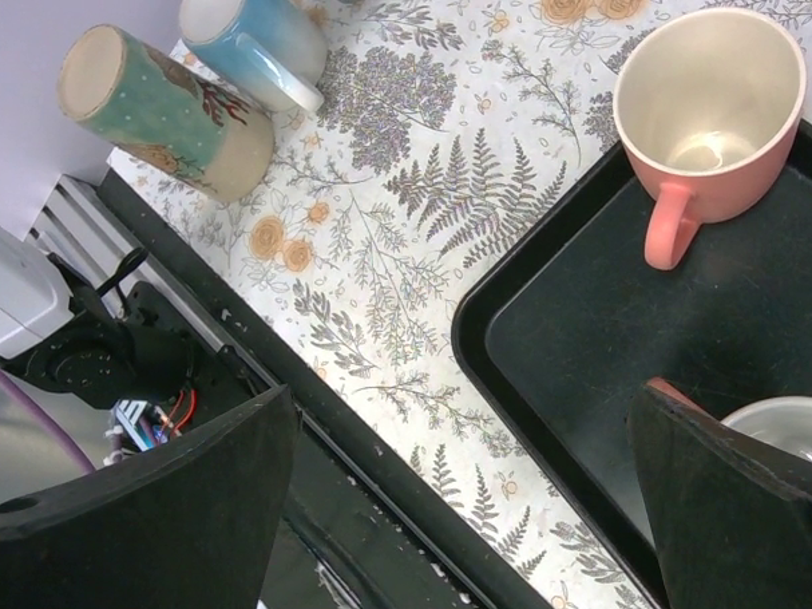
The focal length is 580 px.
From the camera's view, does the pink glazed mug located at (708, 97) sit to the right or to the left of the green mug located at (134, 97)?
Right
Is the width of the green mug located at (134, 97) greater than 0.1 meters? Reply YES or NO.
NO
